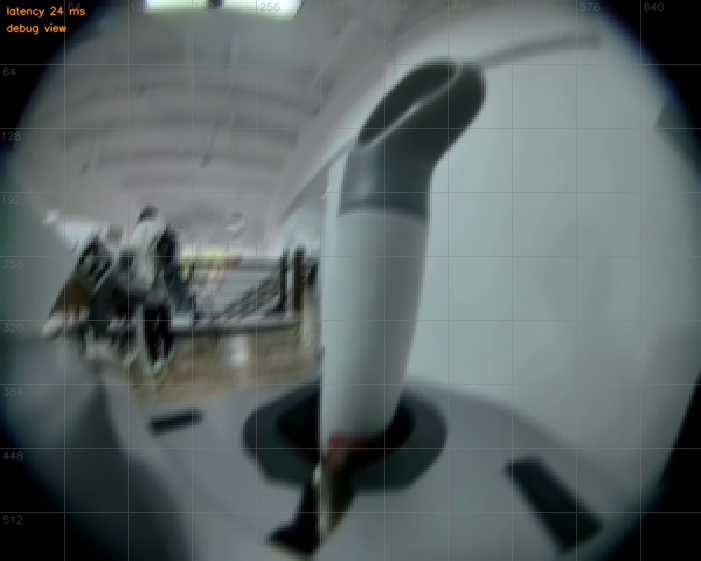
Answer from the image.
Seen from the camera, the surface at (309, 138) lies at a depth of 2.00 metres.
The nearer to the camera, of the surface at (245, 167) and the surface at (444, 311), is the surface at (444, 311).
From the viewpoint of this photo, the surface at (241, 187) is 4.38 metres away.
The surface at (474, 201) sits 0.54 metres from the camera.
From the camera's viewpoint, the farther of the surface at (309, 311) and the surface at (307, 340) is the surface at (309, 311).
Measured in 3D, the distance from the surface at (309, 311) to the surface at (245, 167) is 4.34 metres.
